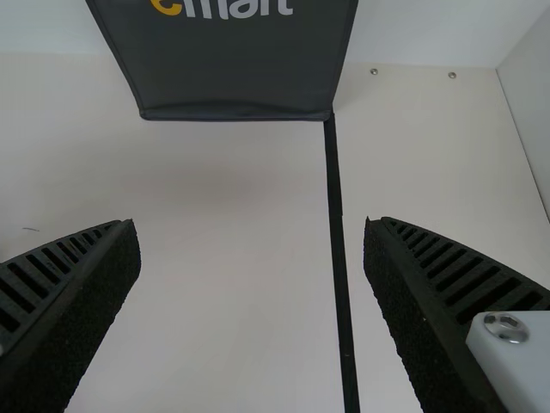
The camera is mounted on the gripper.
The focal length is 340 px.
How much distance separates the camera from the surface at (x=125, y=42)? roughly 39.8 centimeters
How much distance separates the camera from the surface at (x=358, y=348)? roughly 39.9 centimeters
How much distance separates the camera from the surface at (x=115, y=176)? roughly 48.0 centimeters
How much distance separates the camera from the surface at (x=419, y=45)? roughly 55.9 centimeters
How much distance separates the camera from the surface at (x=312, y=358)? roughly 39.3 centimeters
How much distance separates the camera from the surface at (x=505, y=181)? roughly 50.6 centimeters
